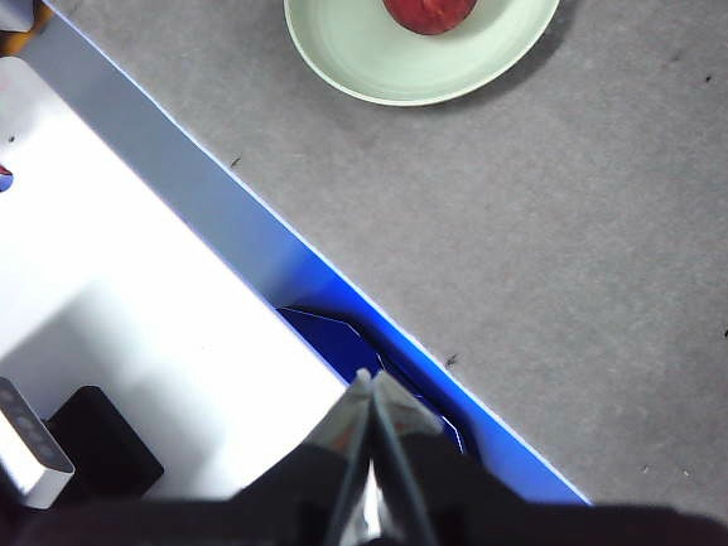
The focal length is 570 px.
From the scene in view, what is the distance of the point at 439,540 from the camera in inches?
2.74

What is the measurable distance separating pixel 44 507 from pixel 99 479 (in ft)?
0.300

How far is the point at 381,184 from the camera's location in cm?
40.7

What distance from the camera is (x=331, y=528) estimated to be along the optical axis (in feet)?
0.252

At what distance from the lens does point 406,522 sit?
88 millimetres

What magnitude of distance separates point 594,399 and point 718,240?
12.4cm

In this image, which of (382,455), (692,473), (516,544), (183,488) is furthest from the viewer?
(183,488)

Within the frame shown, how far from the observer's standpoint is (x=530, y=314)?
1.194ft

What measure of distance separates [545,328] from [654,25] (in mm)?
221

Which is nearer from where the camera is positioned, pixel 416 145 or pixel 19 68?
pixel 416 145

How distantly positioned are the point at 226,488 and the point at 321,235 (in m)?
0.183

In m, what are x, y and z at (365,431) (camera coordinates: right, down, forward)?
(0.000, 0.031, 0.109)

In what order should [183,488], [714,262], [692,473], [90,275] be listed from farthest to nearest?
[90,275] > [183,488] > [714,262] > [692,473]

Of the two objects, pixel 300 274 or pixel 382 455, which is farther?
pixel 300 274

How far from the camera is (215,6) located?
471 mm

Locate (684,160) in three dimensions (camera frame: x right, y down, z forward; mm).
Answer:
(205, -72, 363)

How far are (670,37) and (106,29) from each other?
0.439 meters

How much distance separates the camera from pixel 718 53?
1.223ft

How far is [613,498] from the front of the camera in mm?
330

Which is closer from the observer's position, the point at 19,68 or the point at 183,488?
the point at 183,488

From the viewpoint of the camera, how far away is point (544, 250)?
37.1cm

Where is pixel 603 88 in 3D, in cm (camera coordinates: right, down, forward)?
(16.2, -12.4, 38.5)

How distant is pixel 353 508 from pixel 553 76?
1.212ft
